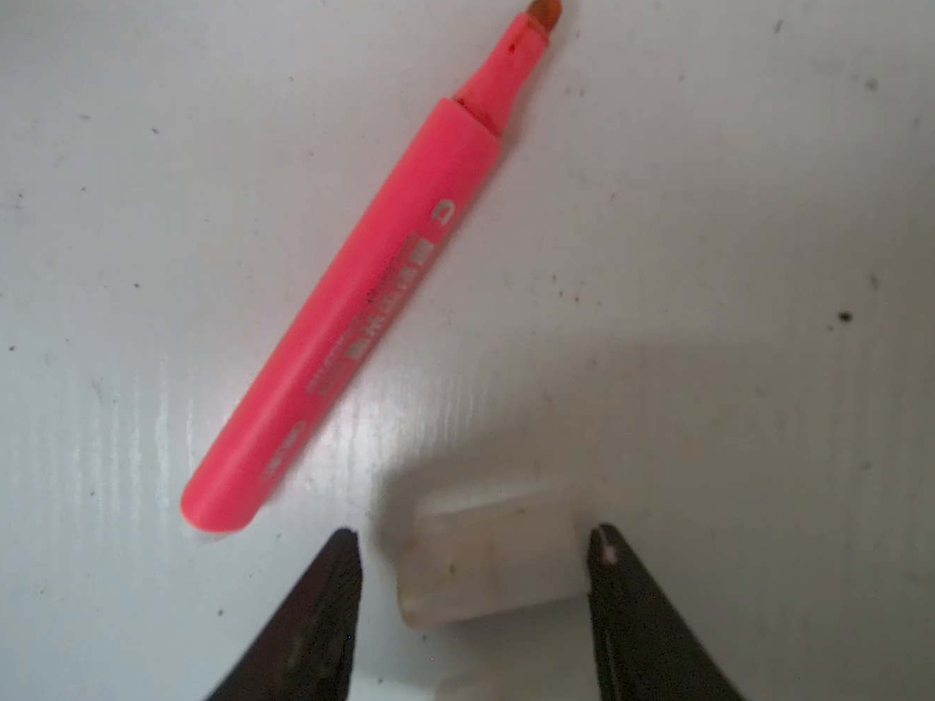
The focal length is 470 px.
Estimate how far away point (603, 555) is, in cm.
8.5
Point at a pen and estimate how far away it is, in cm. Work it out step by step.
Pixel: (384, 260)
Edges: (345, 241), (414, 288)
Size in the image = √((414 − 345)² + (288 − 241)²) = 83 px
True size ≈ 1.6 cm
Depth = focal length × true size ÷ size in the image = 470 × 1.6 ÷ 83 = 9.1 cm
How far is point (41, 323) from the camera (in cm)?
11.0
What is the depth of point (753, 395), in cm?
9.1
